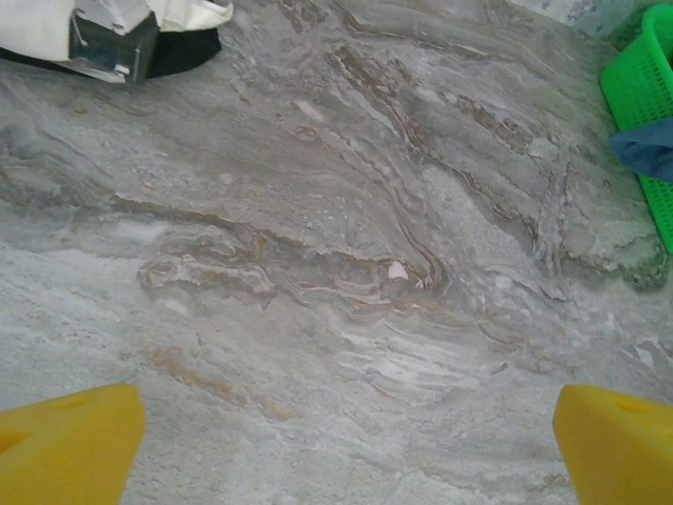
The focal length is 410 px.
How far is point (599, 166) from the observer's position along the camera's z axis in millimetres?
572

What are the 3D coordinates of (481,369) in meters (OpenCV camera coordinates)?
(0.139, 0.116, 0.409)

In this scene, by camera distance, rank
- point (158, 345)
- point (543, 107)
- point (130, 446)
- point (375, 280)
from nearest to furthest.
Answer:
point (130, 446)
point (158, 345)
point (375, 280)
point (543, 107)

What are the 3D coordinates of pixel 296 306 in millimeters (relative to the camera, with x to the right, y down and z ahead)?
(-39, 45, 350)

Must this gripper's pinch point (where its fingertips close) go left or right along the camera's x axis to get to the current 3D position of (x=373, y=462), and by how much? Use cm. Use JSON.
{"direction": "right", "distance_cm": 2.6}

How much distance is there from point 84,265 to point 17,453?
10.67 inches

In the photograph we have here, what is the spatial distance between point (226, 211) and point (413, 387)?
0.747 ft

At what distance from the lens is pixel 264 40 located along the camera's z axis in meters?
0.406

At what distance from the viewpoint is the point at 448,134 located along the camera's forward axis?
472 millimetres

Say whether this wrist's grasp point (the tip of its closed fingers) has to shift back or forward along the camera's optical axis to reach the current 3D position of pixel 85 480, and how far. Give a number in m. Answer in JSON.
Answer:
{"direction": "back", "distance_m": 0.018}

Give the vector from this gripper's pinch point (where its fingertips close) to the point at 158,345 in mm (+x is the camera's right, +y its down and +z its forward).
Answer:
(-136, 33, 209)

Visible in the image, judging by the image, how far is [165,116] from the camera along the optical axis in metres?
0.348

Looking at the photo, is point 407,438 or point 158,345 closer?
point 158,345

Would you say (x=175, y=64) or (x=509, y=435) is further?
(x=509, y=435)

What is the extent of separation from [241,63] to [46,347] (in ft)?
0.946

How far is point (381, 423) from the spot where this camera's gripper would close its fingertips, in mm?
286

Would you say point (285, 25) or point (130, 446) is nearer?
point (130, 446)

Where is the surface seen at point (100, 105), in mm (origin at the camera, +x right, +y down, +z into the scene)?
(-194, -119, 329)

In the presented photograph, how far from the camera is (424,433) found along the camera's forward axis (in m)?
0.368

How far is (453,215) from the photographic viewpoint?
0.444 metres

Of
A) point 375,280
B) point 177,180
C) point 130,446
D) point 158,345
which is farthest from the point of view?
point 375,280

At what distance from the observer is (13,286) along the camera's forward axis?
0.277 m

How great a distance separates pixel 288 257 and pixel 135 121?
16.8 centimetres

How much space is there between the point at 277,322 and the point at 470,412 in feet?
0.678

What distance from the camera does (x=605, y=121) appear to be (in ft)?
1.988

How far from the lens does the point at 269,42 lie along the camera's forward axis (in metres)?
0.408

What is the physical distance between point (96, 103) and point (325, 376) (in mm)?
289
